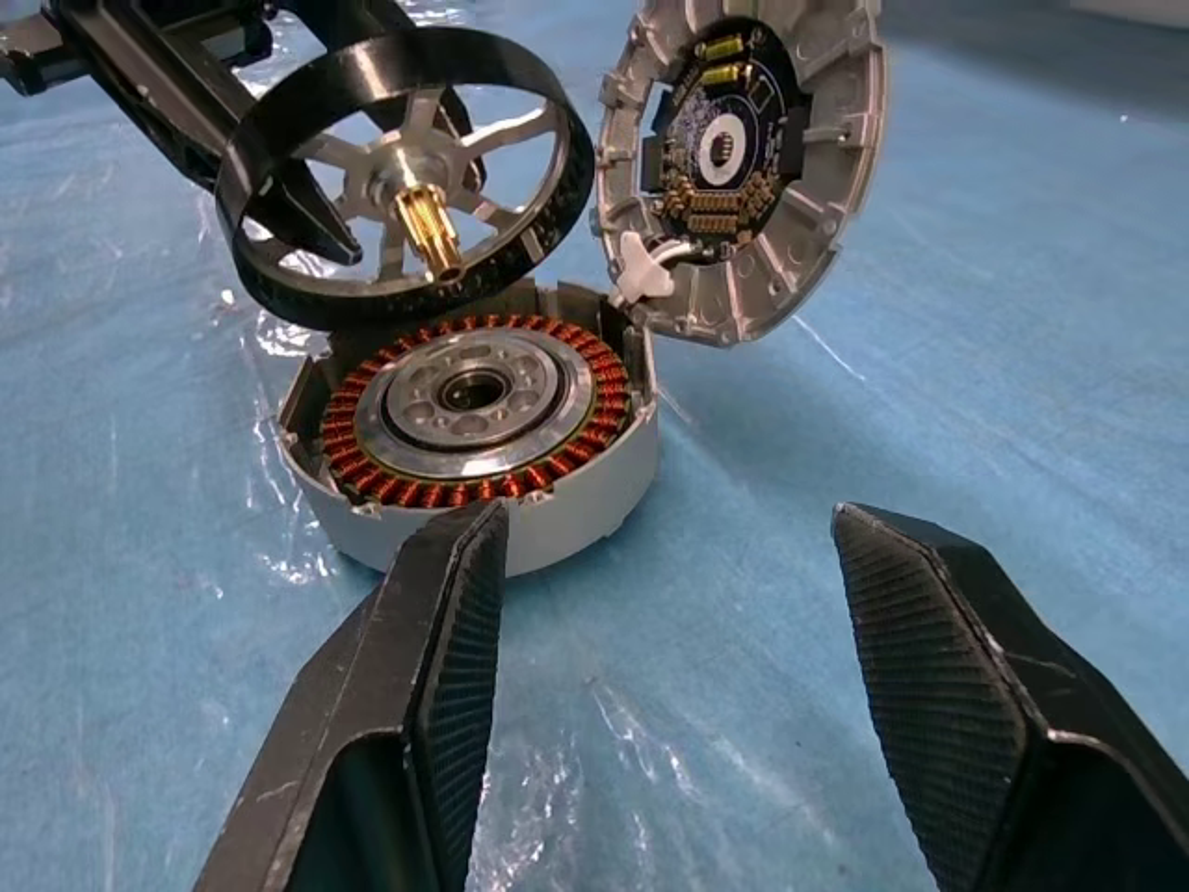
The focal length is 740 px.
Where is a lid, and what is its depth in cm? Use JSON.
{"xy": [719, 214], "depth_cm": 18.3}
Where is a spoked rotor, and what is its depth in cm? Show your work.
Position in the image: (402, 181)
Edge pixels: (228, 235), (579, 119)
Span in pixels = sqrt((579 - 228)^2 + (235 - 119)^2) = 370 px
Physical span ≈ 8.1 cm
Distance = focal length * physical span / span in pixels = 740 * 8.1 / 370 = 16.2 cm
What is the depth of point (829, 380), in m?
0.23
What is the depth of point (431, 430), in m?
0.18
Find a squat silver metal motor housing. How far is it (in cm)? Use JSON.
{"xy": [692, 283], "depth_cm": 18.9}
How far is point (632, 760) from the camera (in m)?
0.15
